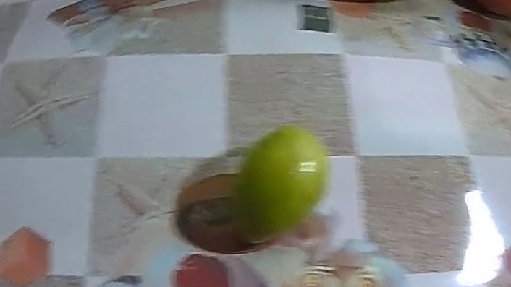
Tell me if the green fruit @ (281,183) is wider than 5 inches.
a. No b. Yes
a
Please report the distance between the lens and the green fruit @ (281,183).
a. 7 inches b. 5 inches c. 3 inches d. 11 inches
a
